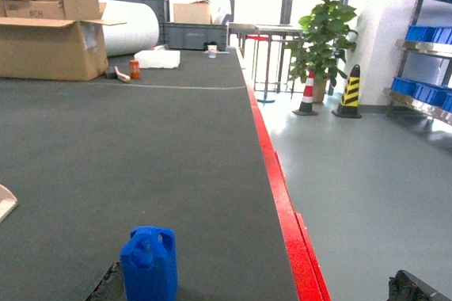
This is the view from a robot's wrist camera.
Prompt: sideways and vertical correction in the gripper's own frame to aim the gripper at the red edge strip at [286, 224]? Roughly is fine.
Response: right: 0.09 metres / down: 0.23 metres

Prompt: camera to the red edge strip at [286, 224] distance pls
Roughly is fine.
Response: roughly 0.50 metres

